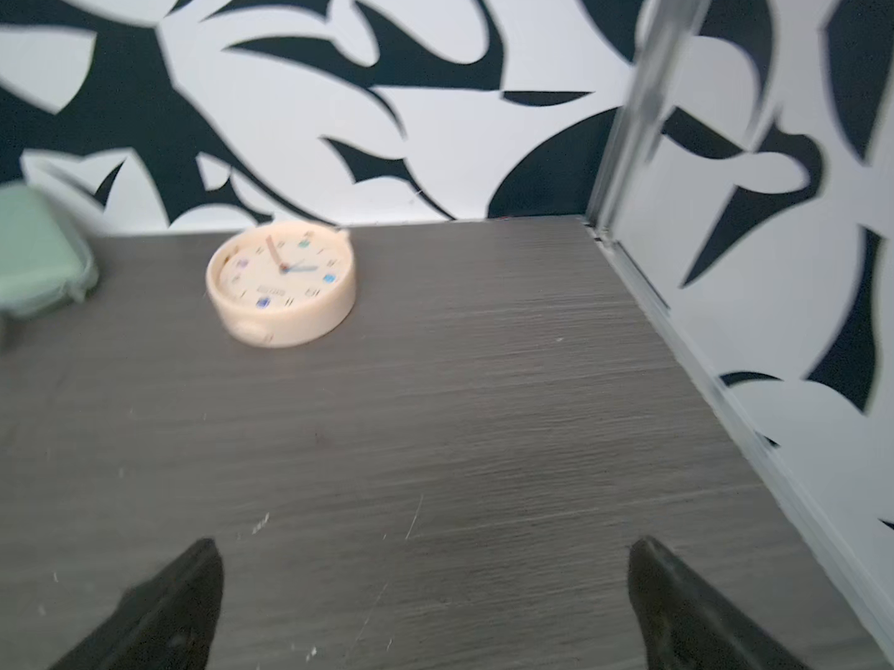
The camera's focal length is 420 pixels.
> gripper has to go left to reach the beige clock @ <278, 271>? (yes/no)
Yes
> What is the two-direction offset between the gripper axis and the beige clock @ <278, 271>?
Left 4.9 inches, then down 1.5 inches
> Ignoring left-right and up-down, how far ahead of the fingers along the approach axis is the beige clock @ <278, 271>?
10.3 inches
